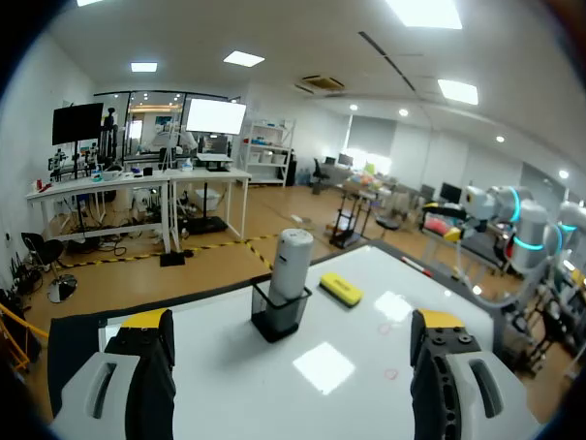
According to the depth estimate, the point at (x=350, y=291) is 1.5 feet from the camera.
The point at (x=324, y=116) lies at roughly 17.0 feet from the camera.
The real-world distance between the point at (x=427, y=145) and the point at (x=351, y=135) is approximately 7.2 feet.
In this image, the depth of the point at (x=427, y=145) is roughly 12.2 feet.
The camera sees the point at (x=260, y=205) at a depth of 11.3 feet.
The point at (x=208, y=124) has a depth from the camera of 6.0 feet.
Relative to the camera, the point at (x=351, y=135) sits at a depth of 17.2 feet.
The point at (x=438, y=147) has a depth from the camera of 11.6 feet.
